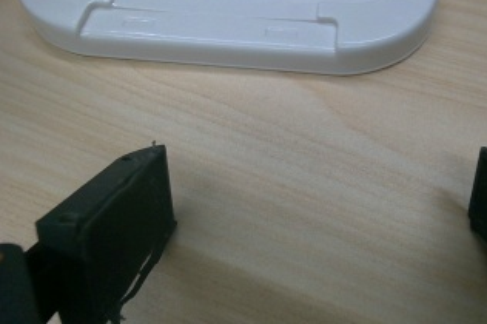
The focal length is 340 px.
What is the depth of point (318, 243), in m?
0.096
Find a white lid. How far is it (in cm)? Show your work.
Position in the image: (324, 13)
Endpoints: (30, 13), (432, 13)
Size in pixels = 432 - 30 = 402 px
Physical size ≈ 14.7 cm
Distance from the camera = focal length * physical size / size in pixels = 340 * 14.7 / 402 = 12.4 cm
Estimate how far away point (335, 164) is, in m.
0.107
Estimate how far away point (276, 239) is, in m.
0.096
